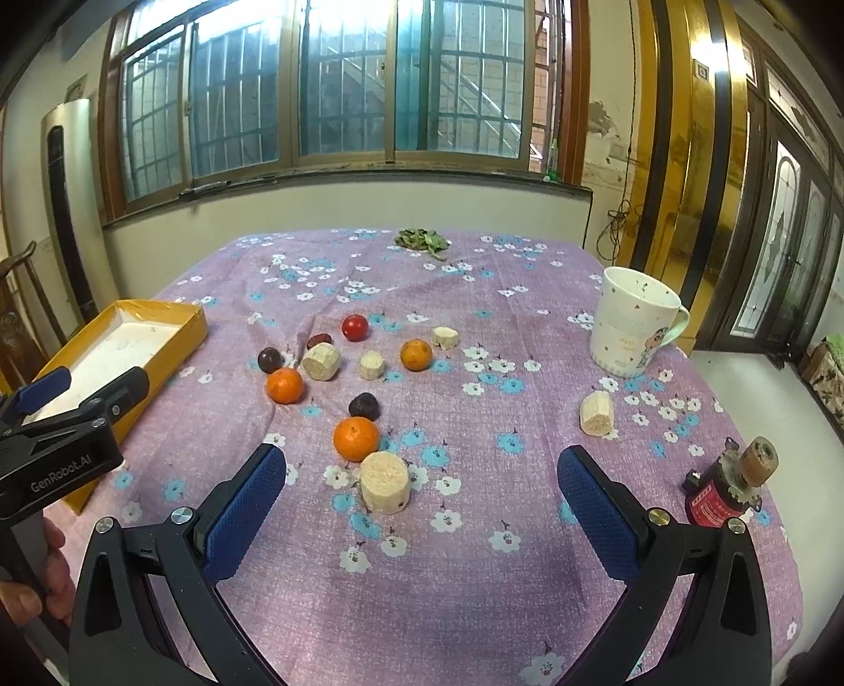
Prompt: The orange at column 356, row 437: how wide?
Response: That'd be about 34 millimeters.

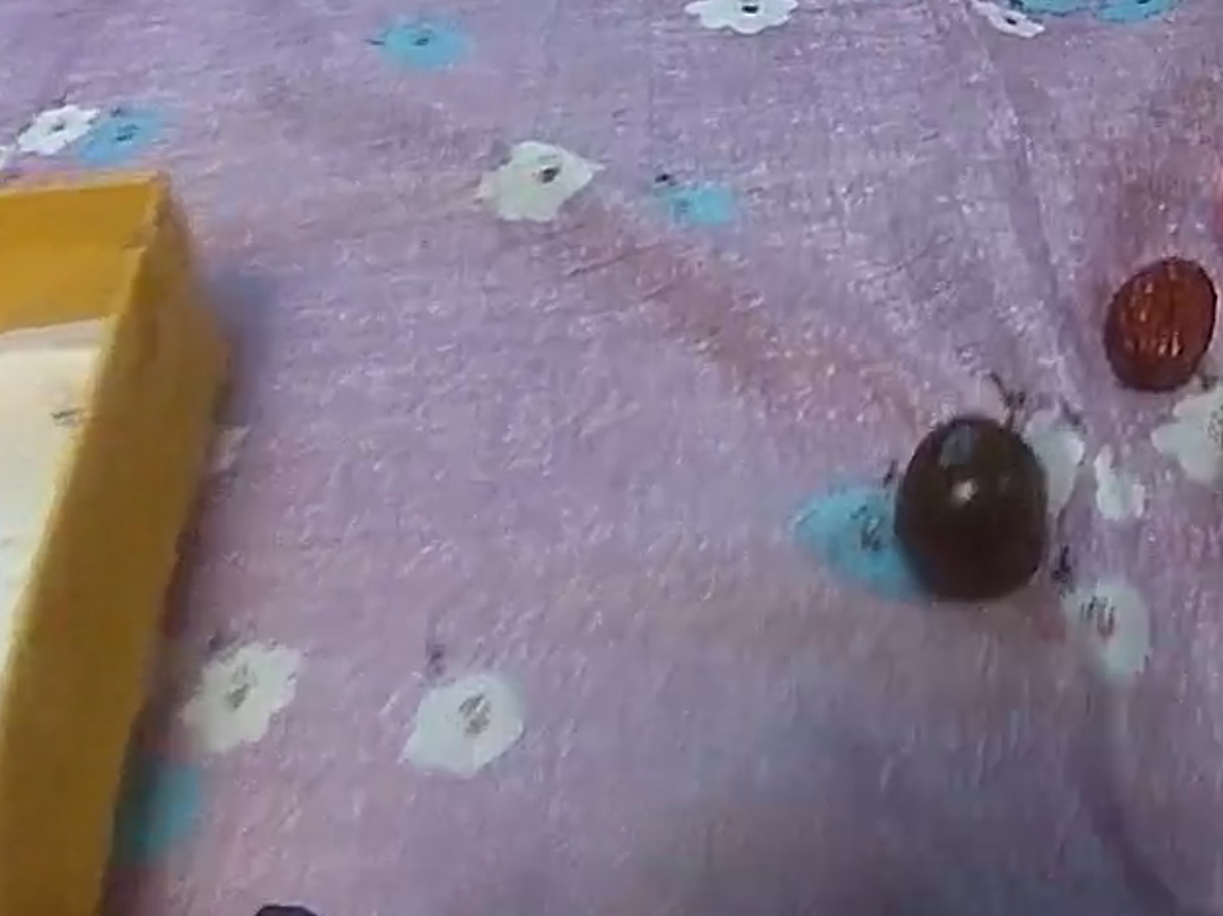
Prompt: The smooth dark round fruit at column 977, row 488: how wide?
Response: That'd be about 23 millimeters.

